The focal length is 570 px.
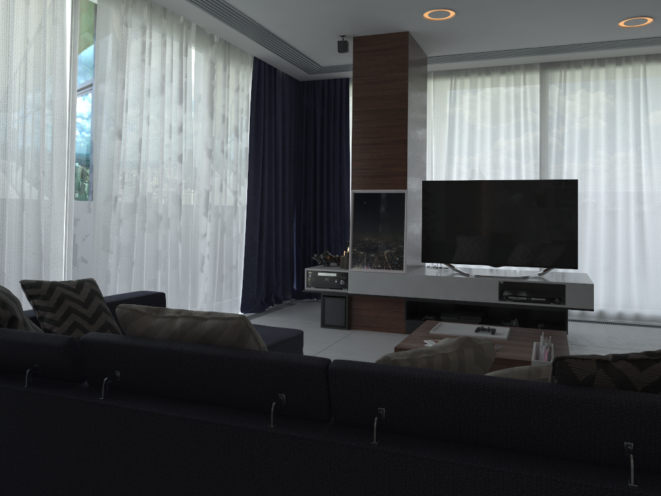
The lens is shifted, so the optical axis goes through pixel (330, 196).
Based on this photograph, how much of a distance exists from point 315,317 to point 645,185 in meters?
3.42

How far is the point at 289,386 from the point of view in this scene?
151 cm

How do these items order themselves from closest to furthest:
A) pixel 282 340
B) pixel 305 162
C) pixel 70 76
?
pixel 282 340
pixel 70 76
pixel 305 162

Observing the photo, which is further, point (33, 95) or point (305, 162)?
point (305, 162)

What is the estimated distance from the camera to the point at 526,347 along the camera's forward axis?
283cm

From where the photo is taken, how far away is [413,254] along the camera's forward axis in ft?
16.5

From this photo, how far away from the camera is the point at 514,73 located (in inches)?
235

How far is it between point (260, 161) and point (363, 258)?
163cm

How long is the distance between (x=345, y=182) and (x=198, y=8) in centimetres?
273

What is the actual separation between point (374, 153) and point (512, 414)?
3707 millimetres

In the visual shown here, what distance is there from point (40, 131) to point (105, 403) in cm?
228

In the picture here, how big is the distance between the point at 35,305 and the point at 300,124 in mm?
4441

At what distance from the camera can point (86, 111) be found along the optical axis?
3.99m

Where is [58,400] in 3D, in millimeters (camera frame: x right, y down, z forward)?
(-805, 602, 1687)

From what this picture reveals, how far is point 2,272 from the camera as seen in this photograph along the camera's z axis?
3.15m

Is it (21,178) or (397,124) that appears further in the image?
(397,124)

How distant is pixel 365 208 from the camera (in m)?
4.90

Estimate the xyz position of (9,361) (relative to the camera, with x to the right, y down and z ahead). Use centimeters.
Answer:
(-104, 53, 185)

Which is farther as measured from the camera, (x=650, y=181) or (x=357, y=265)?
(x=650, y=181)

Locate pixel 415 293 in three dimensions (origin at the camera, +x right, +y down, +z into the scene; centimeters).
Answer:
(70, 79, 468)

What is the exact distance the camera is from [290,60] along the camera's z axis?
19.0 ft

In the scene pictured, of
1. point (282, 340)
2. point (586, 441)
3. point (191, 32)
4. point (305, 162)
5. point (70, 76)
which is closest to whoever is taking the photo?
point (586, 441)

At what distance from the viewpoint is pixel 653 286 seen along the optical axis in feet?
17.8
